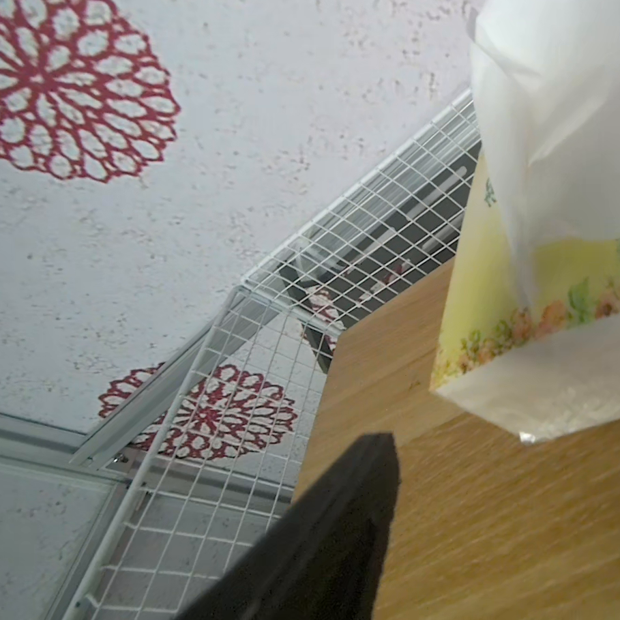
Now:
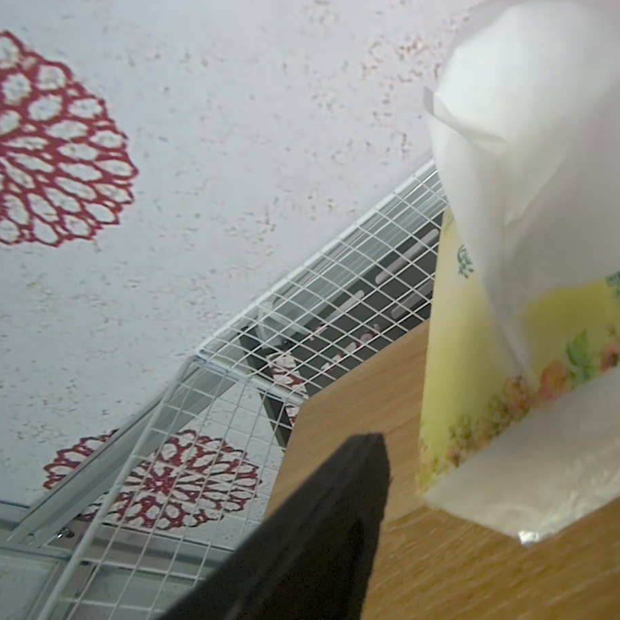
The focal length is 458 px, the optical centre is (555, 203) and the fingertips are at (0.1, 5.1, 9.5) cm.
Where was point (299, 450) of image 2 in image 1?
[338, 377]
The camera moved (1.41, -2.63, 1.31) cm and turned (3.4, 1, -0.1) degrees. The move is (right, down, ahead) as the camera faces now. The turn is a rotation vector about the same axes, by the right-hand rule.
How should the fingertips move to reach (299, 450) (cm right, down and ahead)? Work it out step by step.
In image 1: (338, 377)
Lens distortion: small, but non-square pixels can throw off triangulation
Depth by eye ≈ 27.1 cm
Right of the camera ≈ -15.2 cm
Down from the camera ≈ 13.7 cm
Offset = (right, down, depth) − fingertips = (-15.2, 13.7, 27.1) − (0.1, 5.1, 9.5) = (-15.3, 8.6, 17.6) cm
Between the fingers? no
